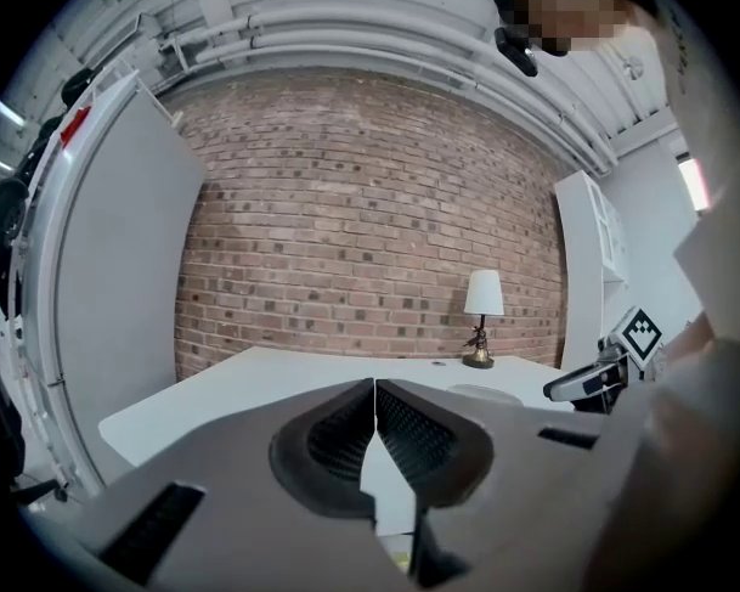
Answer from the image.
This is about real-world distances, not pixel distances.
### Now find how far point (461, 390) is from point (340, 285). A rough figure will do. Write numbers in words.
five hundred thirty millimetres

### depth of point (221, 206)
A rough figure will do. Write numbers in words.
six hundred twenty-six millimetres

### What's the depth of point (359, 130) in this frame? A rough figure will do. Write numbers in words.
seven hundred twenty millimetres

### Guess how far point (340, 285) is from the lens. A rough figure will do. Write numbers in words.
six hundred ninety-nine millimetres

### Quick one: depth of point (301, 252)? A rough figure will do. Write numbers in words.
six hundred seventy-nine millimetres

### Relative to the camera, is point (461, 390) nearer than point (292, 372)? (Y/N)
Y

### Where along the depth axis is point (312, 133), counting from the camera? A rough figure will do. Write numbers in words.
six hundred eighty-seven millimetres

